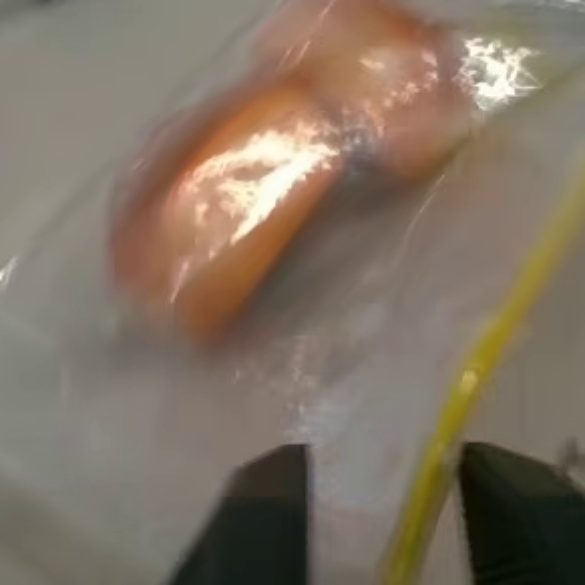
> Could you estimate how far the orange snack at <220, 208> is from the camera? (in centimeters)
19.4 centimeters
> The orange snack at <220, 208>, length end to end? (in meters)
0.070 meters
